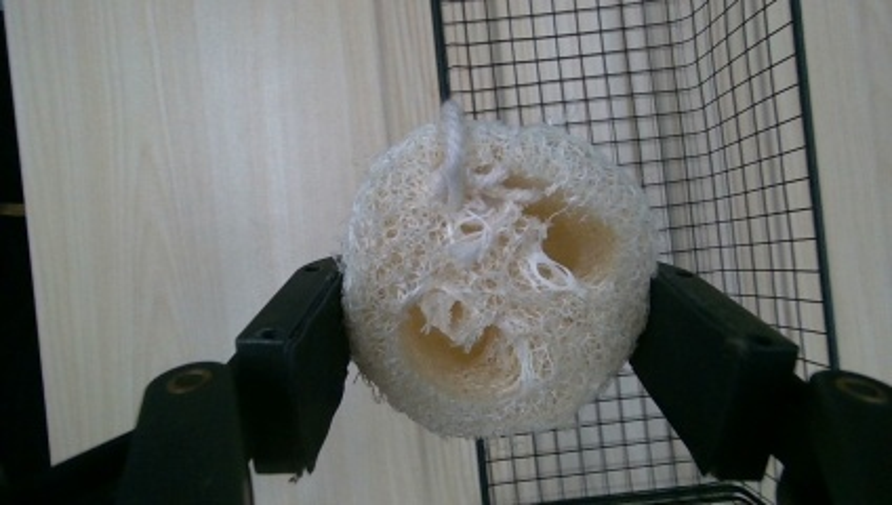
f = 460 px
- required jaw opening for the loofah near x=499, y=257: 6cm
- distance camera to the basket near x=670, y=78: 26cm
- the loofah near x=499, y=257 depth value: 8cm
